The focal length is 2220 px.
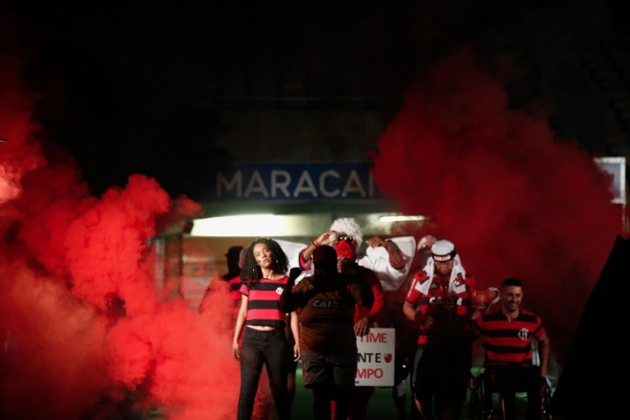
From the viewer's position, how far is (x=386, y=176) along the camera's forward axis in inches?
1172

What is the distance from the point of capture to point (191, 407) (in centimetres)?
2173

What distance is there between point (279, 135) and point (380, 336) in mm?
9321

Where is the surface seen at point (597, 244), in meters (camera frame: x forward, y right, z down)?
(27.79, 3.54, 0.43)

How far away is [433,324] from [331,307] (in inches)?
110

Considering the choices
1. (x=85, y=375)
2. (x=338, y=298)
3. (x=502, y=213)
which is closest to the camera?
(x=338, y=298)

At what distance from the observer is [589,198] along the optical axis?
92.8 ft

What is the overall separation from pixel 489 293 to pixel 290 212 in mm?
7462

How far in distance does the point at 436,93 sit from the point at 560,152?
1.90 m

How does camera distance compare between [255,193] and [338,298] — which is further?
[255,193]

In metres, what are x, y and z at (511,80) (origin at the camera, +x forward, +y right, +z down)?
(29.27, 2.60, -1.71)

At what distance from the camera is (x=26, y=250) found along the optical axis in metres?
22.0

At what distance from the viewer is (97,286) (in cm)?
2239

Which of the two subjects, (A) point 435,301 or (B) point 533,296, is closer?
(A) point 435,301

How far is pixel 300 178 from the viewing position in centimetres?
3029

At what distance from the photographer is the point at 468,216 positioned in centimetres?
2771

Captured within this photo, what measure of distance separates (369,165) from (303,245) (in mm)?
6299

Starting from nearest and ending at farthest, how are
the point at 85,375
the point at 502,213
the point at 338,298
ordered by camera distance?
1. the point at 338,298
2. the point at 85,375
3. the point at 502,213

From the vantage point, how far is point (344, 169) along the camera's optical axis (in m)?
30.5

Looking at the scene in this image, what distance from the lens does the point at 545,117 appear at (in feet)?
95.1

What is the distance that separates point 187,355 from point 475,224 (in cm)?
652

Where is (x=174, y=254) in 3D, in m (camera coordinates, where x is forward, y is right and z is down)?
(29.87, -1.89, 0.60)

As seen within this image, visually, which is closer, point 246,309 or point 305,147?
point 246,309
